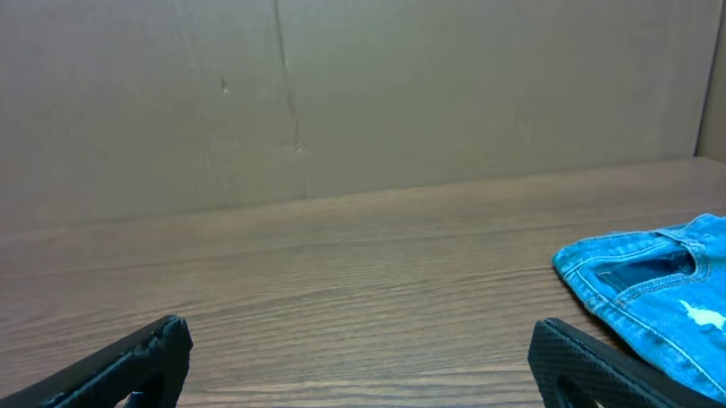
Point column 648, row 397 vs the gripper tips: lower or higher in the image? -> In the image, point column 648, row 397 appears lower than the gripper tips.
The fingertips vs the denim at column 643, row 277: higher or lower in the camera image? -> The fingertips are lower in the camera image.
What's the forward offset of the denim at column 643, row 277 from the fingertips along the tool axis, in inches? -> Close to 7.7 in.
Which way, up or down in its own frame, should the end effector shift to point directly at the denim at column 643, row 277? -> Move down.
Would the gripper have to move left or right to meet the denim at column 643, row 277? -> Looks like right.
